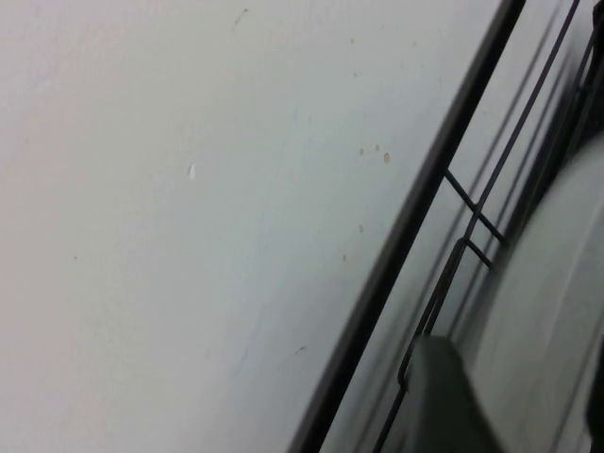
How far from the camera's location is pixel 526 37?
0.443 m

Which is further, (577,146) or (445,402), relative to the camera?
(577,146)

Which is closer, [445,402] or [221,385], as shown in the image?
[445,402]

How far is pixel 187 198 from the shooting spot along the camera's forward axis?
25.1cm

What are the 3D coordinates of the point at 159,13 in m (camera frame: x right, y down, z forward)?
(-0.057, -0.089, 0.233)

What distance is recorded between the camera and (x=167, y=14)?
236 millimetres

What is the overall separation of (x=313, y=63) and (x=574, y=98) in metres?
0.282

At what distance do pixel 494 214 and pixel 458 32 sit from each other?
14.5cm

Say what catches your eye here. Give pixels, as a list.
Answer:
- rack rail (425,198)

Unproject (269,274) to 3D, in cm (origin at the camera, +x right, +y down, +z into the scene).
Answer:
(-1.5, 2.1, 29.6)

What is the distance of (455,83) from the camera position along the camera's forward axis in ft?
1.250

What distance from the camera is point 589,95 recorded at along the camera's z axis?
1.517ft

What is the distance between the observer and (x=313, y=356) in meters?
0.326

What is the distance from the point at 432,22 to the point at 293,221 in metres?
0.164

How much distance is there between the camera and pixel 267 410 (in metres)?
0.309

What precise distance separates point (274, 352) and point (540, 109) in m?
0.325

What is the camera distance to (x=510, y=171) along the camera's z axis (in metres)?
0.460

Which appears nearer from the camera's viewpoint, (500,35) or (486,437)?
(486,437)
